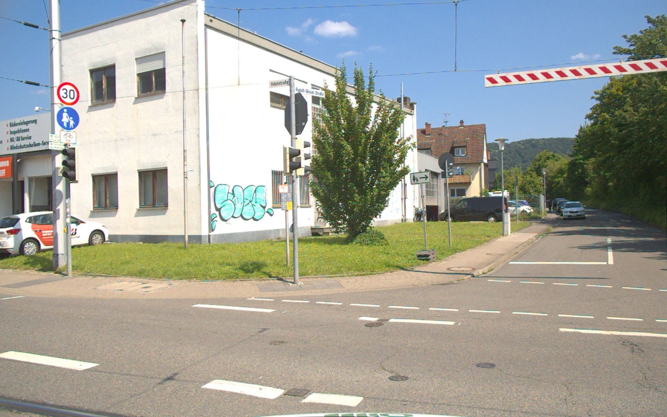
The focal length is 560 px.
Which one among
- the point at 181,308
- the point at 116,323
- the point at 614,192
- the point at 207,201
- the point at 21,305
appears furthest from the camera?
the point at 614,192

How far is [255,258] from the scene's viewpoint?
619 inches

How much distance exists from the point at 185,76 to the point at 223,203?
474 cm

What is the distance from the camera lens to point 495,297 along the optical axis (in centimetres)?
1063

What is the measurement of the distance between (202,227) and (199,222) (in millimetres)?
190

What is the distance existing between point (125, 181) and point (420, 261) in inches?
530

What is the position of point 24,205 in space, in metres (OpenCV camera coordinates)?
(-18.04, 0.01, 32.15)

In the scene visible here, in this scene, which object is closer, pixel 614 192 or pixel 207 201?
pixel 207 201

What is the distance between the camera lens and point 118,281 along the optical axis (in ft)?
43.5

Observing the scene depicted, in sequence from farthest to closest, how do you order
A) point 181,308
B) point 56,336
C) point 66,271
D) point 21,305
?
point 66,271
point 21,305
point 181,308
point 56,336

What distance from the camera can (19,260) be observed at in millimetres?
17187

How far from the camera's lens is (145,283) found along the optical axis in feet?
42.2

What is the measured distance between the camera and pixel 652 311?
9.13m

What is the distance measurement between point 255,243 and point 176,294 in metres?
8.60

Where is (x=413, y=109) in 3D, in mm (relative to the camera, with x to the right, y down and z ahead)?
(5556, -6798, 41925)

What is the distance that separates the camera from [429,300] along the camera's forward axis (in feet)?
34.3

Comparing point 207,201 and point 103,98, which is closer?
point 207,201

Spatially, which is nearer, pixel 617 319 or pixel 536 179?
pixel 617 319

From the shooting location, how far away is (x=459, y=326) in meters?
7.95

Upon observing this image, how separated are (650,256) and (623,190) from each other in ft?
187

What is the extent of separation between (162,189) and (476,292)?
1484cm

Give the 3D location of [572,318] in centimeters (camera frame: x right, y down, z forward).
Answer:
(358, 166, 860)

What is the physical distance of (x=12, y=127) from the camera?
26.1 meters
